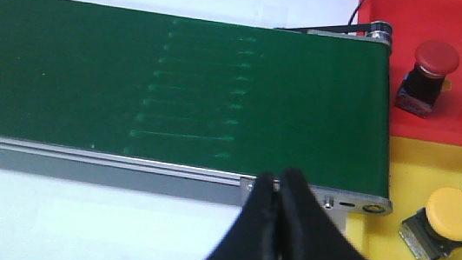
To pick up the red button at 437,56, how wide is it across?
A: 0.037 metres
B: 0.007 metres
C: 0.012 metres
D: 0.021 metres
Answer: A
